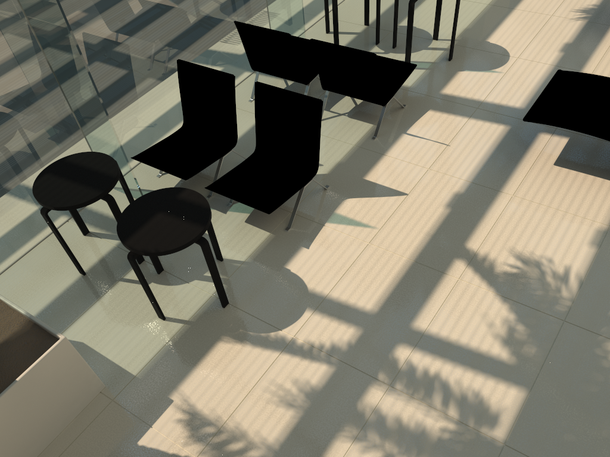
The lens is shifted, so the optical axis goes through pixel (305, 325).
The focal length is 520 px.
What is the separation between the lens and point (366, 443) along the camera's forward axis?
134 inches

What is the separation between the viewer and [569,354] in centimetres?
364

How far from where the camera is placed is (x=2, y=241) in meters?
4.53

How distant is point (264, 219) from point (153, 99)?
182cm

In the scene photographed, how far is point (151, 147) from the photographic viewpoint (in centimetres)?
504

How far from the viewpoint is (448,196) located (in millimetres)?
4713

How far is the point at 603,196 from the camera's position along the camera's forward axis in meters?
4.53

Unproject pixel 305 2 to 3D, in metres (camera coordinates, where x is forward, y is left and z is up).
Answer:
(6.60, -0.01, 4.10)

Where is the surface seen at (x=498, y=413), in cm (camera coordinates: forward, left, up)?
(343, -128, -59)

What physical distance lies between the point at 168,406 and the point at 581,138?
4555 mm

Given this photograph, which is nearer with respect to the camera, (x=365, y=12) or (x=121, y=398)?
(x=121, y=398)

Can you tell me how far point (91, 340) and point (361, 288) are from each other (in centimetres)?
219

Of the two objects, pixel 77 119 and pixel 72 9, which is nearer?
pixel 72 9

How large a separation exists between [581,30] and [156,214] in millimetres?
5715

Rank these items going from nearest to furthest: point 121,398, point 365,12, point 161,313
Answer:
point 121,398 → point 161,313 → point 365,12

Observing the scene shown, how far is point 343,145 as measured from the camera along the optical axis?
5303 millimetres

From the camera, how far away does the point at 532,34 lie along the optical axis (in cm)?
626

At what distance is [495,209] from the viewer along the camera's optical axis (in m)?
4.55

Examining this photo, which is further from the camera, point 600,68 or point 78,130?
point 600,68

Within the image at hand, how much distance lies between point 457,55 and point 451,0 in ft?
4.82

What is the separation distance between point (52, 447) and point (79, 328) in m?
1.02

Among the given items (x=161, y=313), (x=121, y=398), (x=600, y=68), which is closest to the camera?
(x=121, y=398)

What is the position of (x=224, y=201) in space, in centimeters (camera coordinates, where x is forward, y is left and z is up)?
(496, 77, 118)
